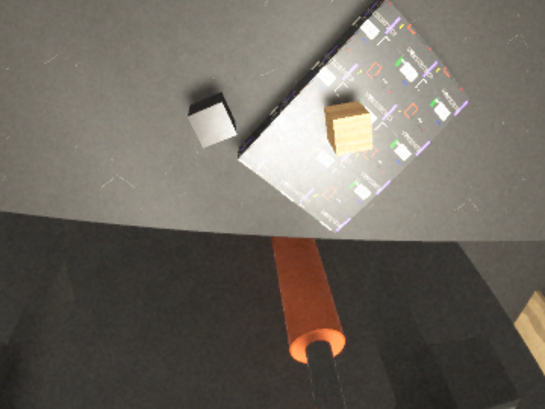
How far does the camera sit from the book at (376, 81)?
39.1 cm
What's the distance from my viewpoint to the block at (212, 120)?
38.2 cm
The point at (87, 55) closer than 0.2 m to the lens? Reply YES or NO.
NO
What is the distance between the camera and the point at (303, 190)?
44.9 cm
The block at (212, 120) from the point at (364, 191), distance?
19.5 cm
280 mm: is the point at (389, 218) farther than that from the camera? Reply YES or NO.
YES
